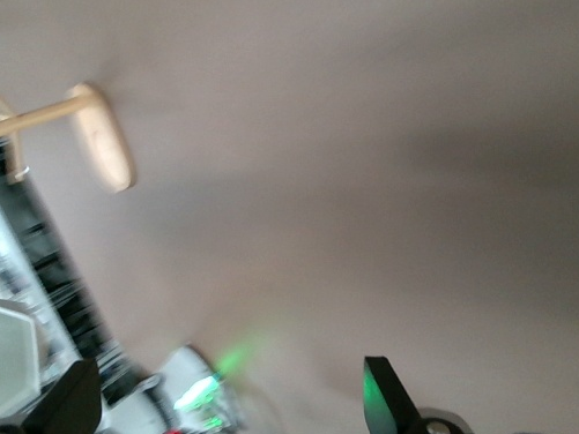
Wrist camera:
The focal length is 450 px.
Question: Point (38, 12) — depth in centimeters? A rough figure will do. Digits only.
Answer: 81

Question: How far back from point (464, 260) is the rack seen at (102, 140) along the optical axis in centimeters? A rough figure will do. Digits only.
Answer: 41

Question: How far back from the lens is point (420, 23) in centimeters? A rough figure will do. Digits only.
Answer: 35

Question: Can you tell if point (365, 338) is more than 25 centimeters away from the camera?
Answer: Yes.

